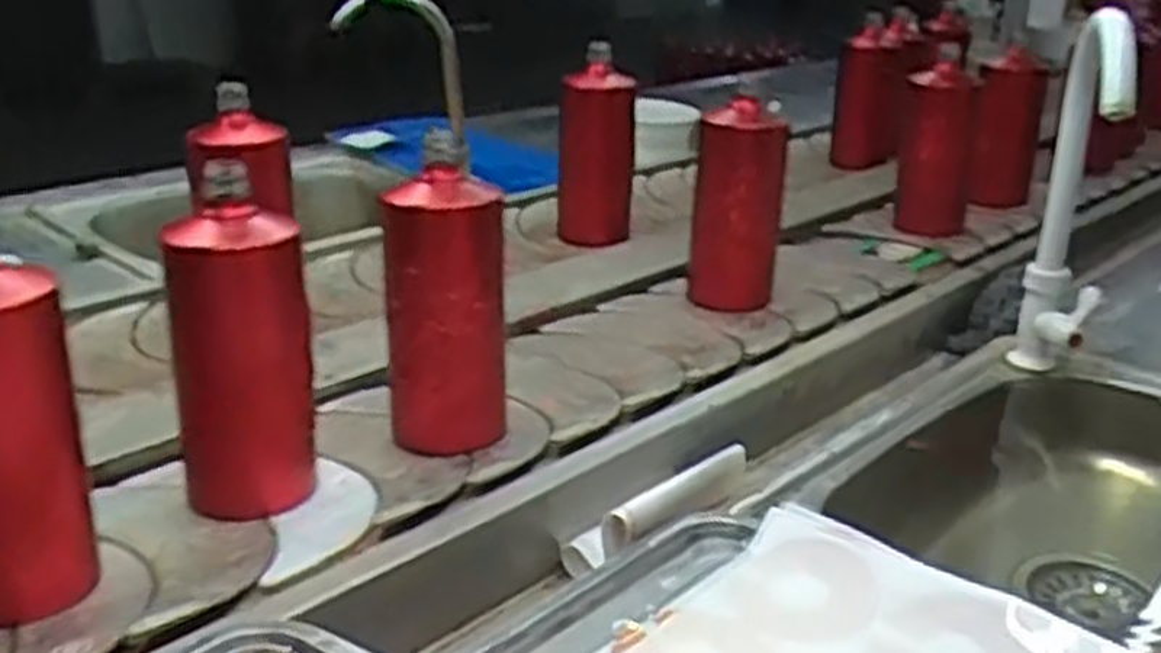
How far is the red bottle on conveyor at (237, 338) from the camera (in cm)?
69.3
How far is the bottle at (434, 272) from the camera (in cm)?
76.2
